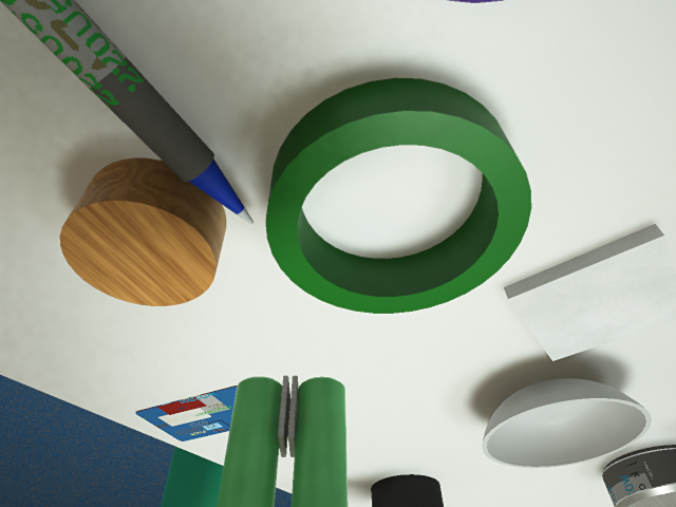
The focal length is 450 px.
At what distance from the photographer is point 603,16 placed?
143mm

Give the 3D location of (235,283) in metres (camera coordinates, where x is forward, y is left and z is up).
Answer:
(0.227, 0.052, -0.015)

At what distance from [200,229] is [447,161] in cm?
9.9

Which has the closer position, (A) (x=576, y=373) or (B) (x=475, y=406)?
(A) (x=576, y=373)

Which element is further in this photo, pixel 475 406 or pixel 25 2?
pixel 475 406

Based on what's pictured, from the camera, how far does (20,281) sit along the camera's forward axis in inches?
8.76

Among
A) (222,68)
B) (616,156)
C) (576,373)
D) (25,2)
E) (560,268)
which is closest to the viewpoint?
(25,2)

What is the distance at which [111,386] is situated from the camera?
0.962 feet

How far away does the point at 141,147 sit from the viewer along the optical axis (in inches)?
6.77

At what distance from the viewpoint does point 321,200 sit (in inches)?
7.54

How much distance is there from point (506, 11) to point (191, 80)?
0.10m

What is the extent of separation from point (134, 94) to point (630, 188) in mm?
195

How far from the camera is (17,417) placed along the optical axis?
64.44 inches

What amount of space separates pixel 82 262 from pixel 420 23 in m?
0.15

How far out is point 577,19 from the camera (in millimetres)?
143

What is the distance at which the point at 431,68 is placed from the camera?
0.503 ft

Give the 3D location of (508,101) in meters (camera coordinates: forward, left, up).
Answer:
(0.162, -0.061, 0.054)
